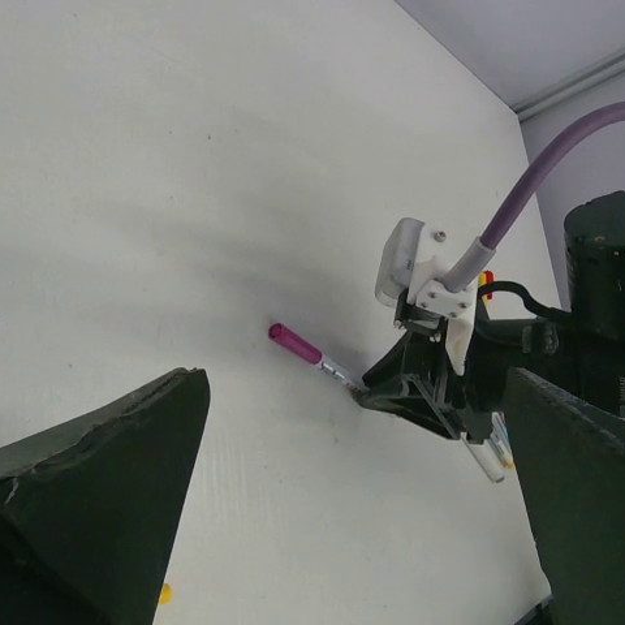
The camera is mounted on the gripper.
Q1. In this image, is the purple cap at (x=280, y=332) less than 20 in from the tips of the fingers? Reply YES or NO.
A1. YES.

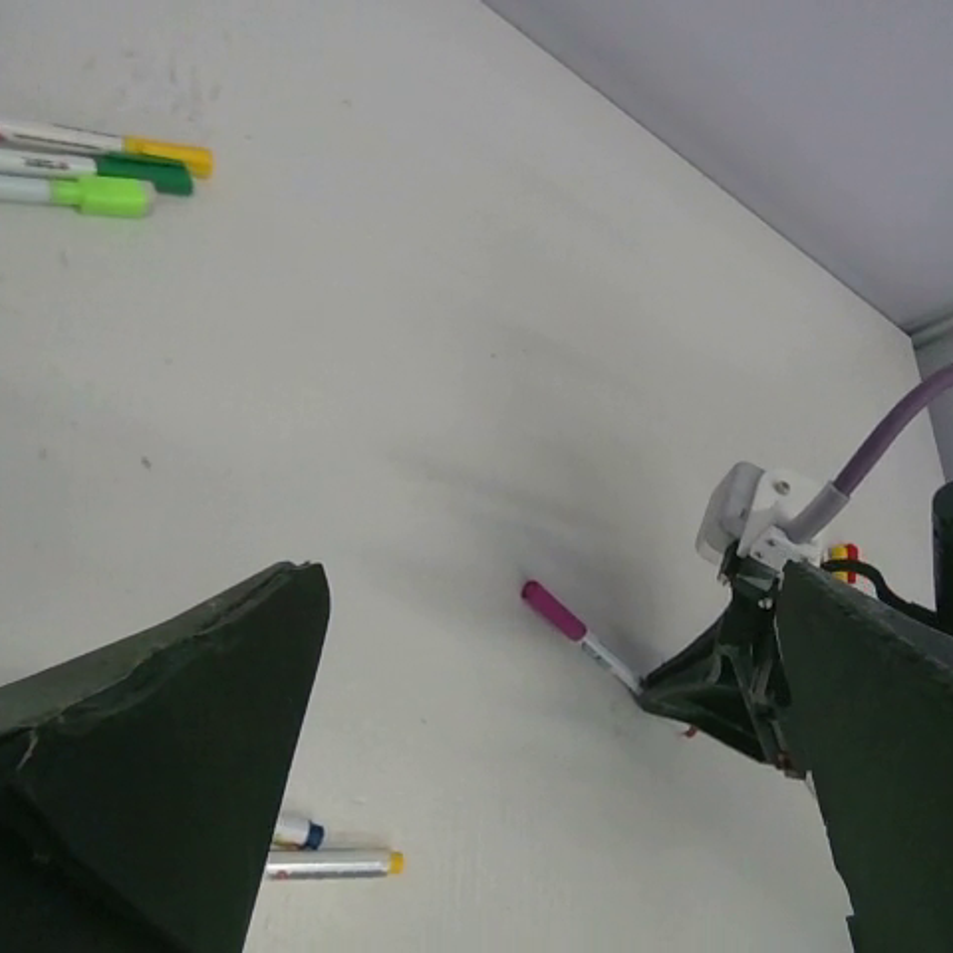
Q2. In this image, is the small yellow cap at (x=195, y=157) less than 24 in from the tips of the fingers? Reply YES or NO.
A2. YES.

